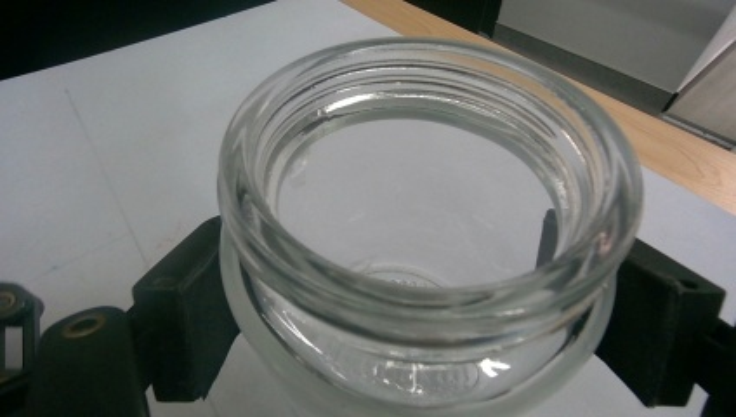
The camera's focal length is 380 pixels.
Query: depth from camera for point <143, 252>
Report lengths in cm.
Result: 21.9 centimetres
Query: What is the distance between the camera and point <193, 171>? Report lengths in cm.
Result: 26.2 centimetres
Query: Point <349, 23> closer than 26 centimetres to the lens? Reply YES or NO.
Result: NO
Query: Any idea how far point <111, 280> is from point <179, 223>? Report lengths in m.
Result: 0.047 metres
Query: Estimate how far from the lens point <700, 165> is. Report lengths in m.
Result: 0.291 metres
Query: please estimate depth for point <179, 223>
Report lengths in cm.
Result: 23.3 centimetres
